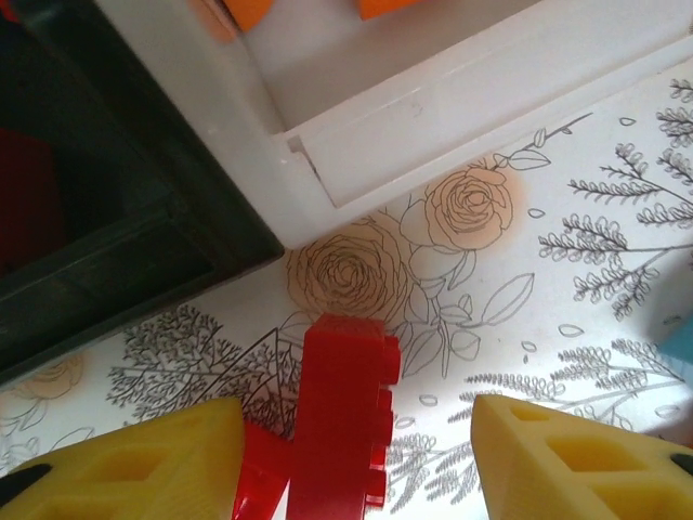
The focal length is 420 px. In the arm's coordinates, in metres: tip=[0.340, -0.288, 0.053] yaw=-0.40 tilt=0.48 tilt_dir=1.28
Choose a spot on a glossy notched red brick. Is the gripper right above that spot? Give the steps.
Glossy notched red brick: pixel (344, 374)
Spot straight below the gripper: (359, 409)
Gap right in the image ≈ -0.004 m
Gap up in the image ≈ 0.008 m
Image right, in the arm's axes = (cos(yaw), sin(yaw)) = (cos(-0.40), sin(-0.40)) = (0.921, -0.389)
Image up, in the arm's axes = (-sin(yaw), cos(yaw)) = (0.389, 0.921)
Move = gap right * image right + gap up * image up = -0.004 * (0.921, -0.389) + 0.008 * (0.389, 0.921) = (-0.001, 0.009) m
New position = tip + move = (0.340, -0.288) + (-0.001, 0.009) = (0.339, -0.279) m
Distance to move = sqrt((-0.001)^2 + 0.009^2) = 0.009 m
Lined up (within 0.02 m)? 0.009 < 0.02, so yes
